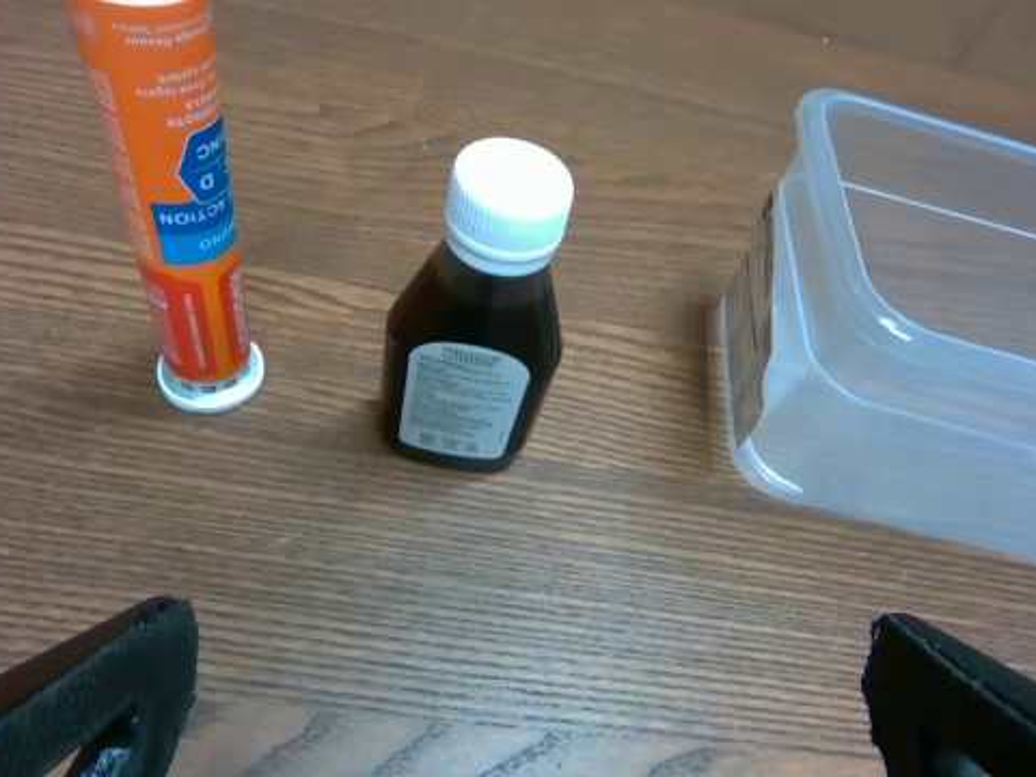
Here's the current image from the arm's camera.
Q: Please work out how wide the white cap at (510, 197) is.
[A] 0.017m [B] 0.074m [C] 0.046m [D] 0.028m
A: D
